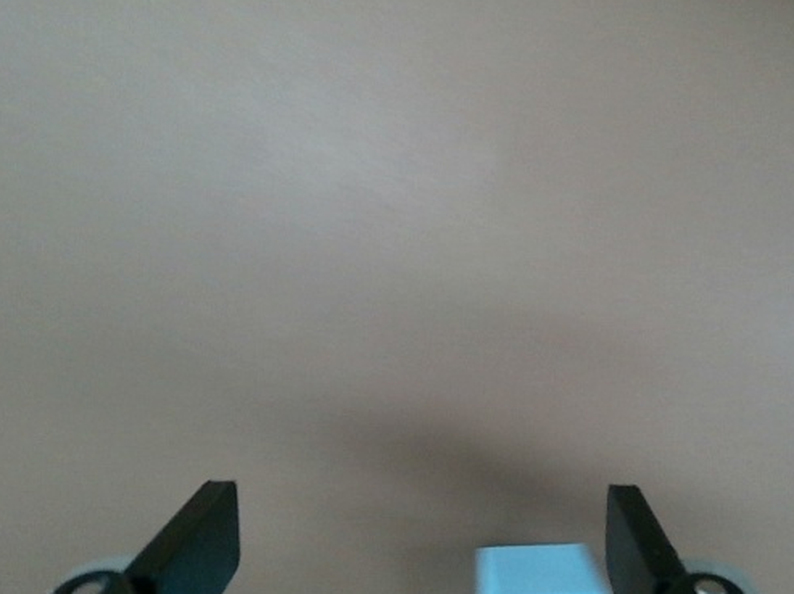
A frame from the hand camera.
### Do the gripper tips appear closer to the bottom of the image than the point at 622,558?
no

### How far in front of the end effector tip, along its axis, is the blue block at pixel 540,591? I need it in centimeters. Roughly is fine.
17

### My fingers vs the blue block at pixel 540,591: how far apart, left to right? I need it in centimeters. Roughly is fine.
5 right

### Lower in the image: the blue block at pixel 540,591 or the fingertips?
the blue block at pixel 540,591

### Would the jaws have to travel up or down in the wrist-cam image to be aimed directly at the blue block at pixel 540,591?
down

